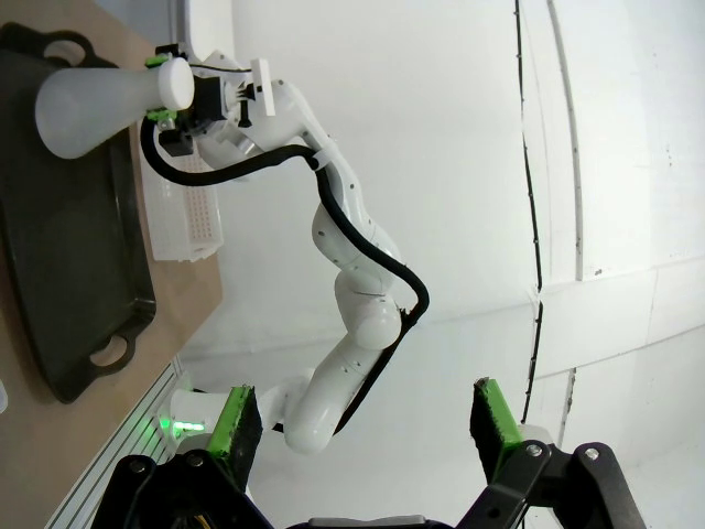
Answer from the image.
the surface at (510, 312) z-depth (m) ... 1.59
which farther the surface at (586, 126) or the surface at (666, 388) ... surface at (666, 388)
nearer item, the surface at (260, 245) vs the surface at (278, 401) ... surface at (278, 401)
sensor-to-surface at (531, 143) distance (m) ... 1.40
the surface at (408, 154) distance from viewpoint (m) ... 1.40
